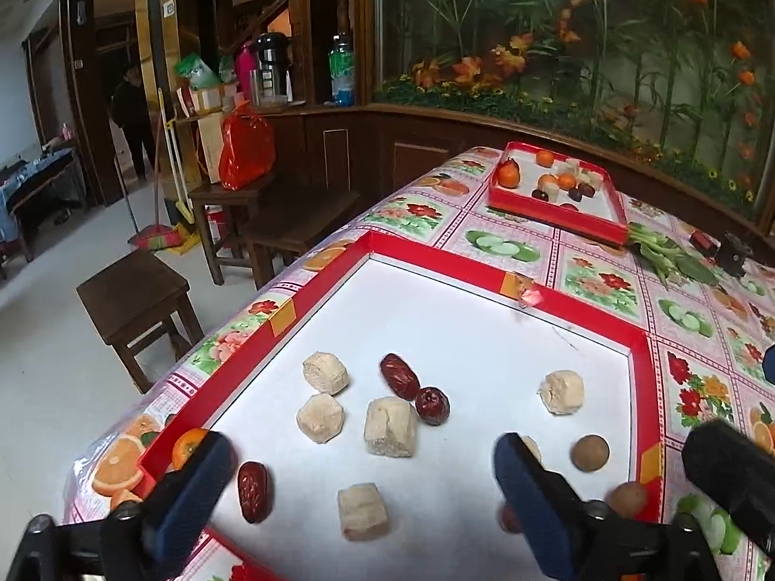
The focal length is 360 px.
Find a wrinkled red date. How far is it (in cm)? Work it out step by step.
Position in the image: (400, 377)
Endpoints: (383, 358), (415, 396)
Size in pixels = sqrt((415 - 383)^2 + (396 - 358)^2) = 50 px
Physical size ≈ 2.6 cm
Distance = focal length * physical size / size in pixels = 360 * 2.6 / 50 = 18.7 cm
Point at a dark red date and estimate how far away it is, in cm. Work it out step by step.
Position in the image: (432, 406)
Endpoints: (432, 387), (432, 425)
Size in pixels = 425 - 387 = 38 px
Physical size ≈ 1.9 cm
Distance = focal length * physical size / size in pixels = 360 * 1.9 / 38 = 18.0 cm
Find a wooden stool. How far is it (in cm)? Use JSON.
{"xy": [130, 299], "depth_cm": 65.4}
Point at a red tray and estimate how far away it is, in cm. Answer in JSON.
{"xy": [509, 200], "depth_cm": 35.7}
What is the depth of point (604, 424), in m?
0.17
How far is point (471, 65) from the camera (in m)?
0.85
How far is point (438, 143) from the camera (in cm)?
104.9
